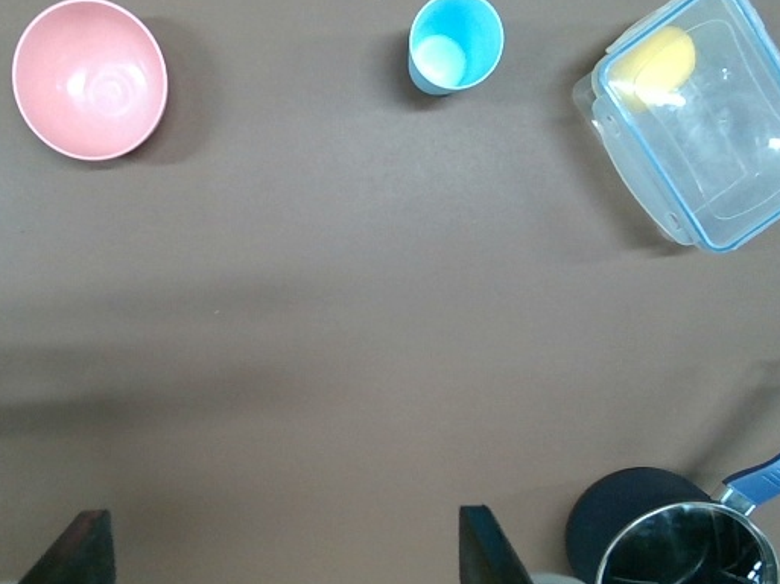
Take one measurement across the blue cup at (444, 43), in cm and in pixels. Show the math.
True span ~ 8.3 cm
Edges: (409, 43), (502, 43)
Span in pixels = 502 - 409 = 93 px
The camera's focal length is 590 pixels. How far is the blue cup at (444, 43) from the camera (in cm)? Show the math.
Distance = focal length * true span / span in pixels = 590 * 8.3 / 93 = 52.7 cm
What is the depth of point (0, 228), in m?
0.57
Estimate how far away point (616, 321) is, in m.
0.59
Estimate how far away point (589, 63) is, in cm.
55.3
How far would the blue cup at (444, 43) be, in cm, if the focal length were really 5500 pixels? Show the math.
Distance = focal length * true span / span in pixels = 5500 * 8.3 / 93 = 490.9 cm
